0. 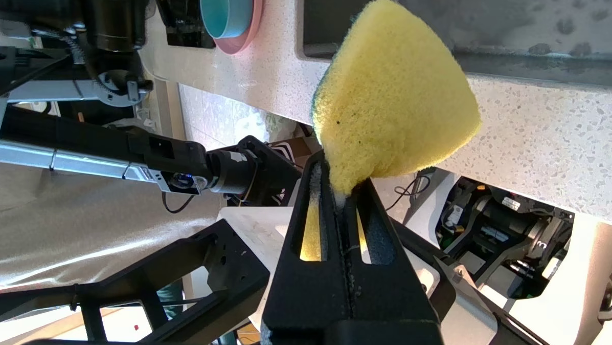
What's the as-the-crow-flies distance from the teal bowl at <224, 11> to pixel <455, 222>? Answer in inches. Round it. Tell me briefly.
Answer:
About 37 inches.
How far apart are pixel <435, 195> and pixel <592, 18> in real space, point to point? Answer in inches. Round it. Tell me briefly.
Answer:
Around 30 inches, point to point.
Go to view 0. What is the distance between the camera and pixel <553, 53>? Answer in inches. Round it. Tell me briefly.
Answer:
Looks like 17 inches.
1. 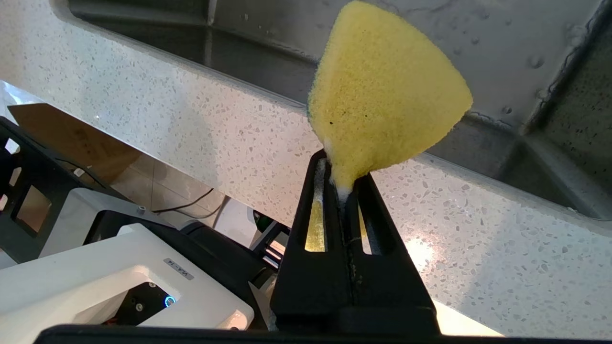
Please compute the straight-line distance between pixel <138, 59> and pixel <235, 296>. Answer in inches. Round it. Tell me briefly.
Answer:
Estimated: 11 inches.
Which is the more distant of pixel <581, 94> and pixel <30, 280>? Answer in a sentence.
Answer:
That's pixel <581, 94>.
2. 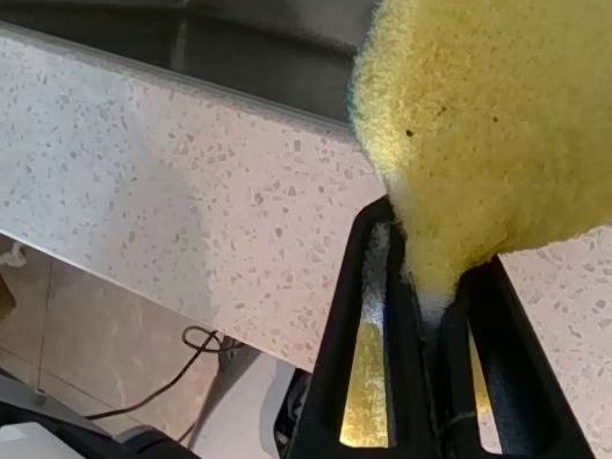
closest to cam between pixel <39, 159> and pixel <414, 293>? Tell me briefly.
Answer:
Closer: pixel <414, 293>
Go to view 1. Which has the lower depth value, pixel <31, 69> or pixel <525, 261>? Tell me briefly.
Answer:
pixel <525, 261>
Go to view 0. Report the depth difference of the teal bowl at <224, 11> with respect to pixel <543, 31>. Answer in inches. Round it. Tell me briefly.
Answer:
Looks like 6 inches.
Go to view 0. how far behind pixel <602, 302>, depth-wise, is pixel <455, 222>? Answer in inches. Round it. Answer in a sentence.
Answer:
Depth difference is 10 inches.
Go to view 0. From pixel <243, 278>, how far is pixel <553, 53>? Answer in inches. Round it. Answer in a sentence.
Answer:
That's roughly 19 inches.
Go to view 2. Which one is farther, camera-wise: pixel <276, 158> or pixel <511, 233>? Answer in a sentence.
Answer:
Pixel <276, 158> is farther.
